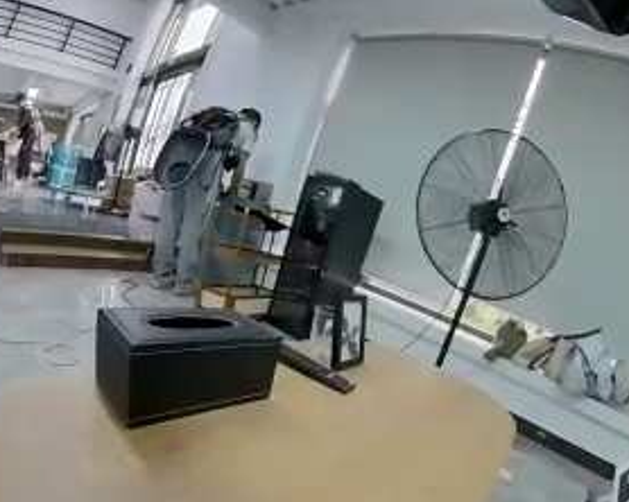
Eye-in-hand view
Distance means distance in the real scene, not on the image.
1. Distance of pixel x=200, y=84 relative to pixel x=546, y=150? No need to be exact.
172 inches
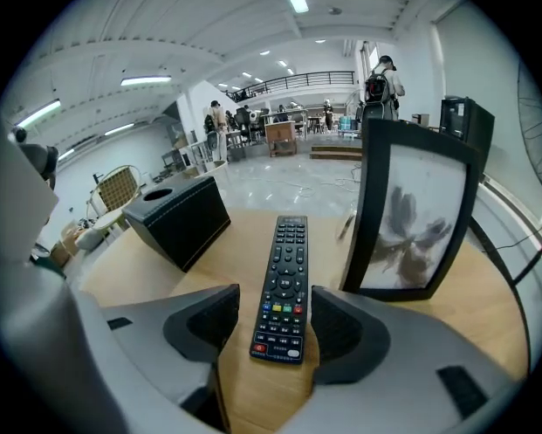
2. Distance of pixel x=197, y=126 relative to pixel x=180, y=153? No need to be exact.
42 inches
